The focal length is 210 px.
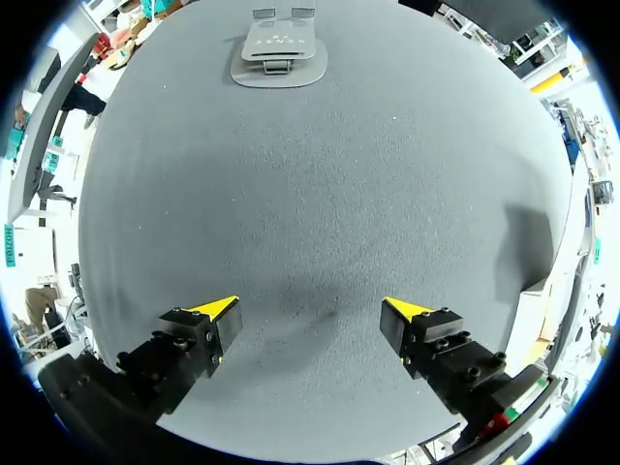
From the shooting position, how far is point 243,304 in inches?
4.82

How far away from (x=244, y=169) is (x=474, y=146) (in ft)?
0.70

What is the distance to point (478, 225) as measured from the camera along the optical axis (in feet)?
0.46

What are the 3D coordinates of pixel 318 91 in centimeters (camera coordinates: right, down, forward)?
(0.5, -10.4, 13.2)

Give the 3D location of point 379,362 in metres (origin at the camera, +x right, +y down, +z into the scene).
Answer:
(0.053, 0.106, 0.129)

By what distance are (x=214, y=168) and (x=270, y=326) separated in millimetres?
113

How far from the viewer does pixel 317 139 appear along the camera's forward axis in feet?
0.43

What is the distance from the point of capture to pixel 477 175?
0.14m

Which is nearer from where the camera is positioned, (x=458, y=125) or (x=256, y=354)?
(x=256, y=354)

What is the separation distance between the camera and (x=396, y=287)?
13.2cm

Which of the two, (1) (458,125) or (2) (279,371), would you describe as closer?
(2) (279,371)

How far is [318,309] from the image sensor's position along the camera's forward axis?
127mm

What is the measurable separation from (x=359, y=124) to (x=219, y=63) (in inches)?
5.47

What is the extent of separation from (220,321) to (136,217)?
0.11 m

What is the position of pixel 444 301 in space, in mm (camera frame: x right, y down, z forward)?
(109, 61, 135)

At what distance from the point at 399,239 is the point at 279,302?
91 millimetres

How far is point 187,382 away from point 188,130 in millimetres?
157

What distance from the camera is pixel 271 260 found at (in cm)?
12.5

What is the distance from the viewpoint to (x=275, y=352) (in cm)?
12.3

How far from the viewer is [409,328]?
0.07m
